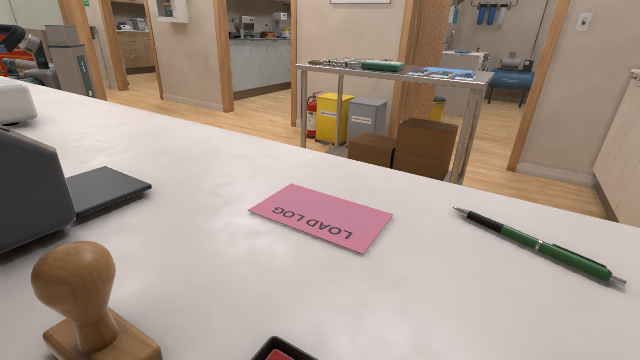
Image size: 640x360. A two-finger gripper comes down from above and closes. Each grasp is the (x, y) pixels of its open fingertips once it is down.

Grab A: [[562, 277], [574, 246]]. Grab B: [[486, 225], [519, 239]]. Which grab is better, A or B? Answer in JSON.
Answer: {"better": "A", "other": "too_narrow"}

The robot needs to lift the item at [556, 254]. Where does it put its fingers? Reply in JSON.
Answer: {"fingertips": [[494, 243], [511, 225]]}

